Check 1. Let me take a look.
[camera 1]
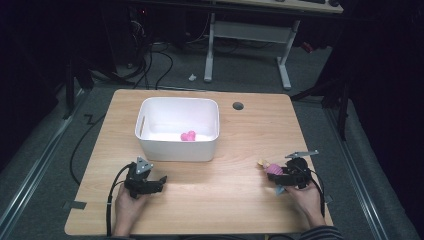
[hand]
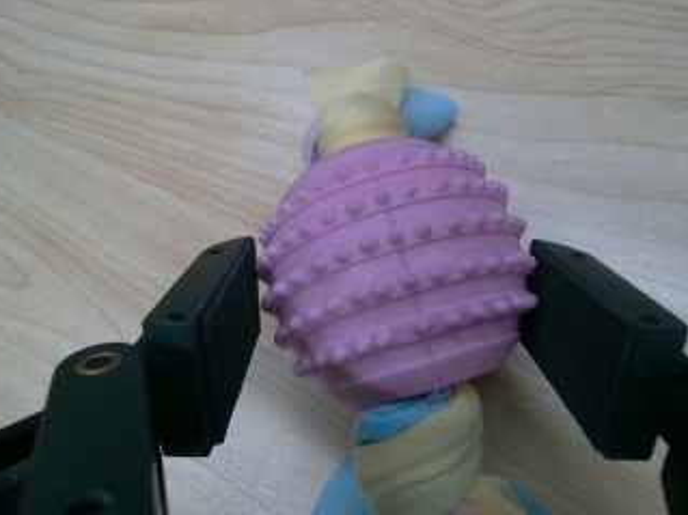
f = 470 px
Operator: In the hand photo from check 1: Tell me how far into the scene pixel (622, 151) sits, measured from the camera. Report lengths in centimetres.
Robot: 13.2
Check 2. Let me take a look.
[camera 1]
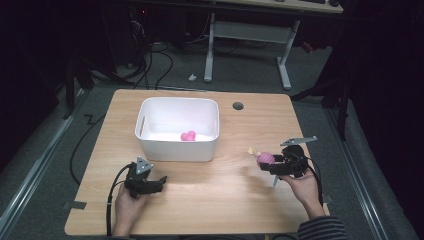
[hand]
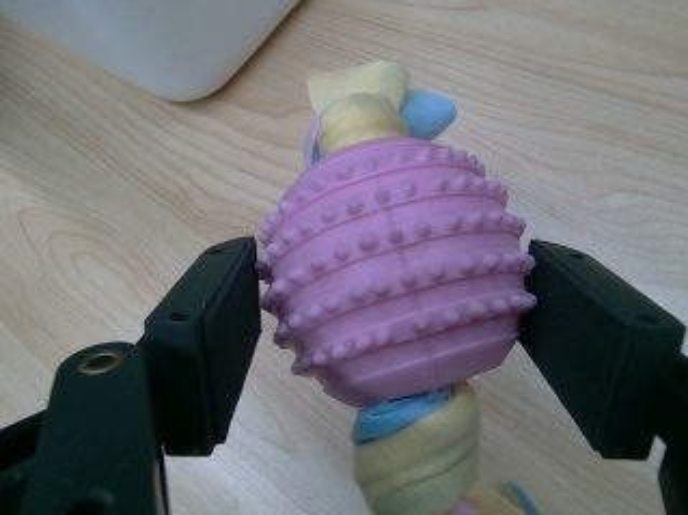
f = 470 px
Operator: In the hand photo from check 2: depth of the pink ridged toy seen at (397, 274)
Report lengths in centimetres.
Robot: 7.7
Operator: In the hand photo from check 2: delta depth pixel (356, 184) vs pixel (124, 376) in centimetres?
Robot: 2.0
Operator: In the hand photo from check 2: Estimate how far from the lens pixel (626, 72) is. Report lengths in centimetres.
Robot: 21.1
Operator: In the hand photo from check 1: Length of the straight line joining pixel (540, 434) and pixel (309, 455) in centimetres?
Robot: 6.0
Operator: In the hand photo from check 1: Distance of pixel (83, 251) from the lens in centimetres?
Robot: 15.4
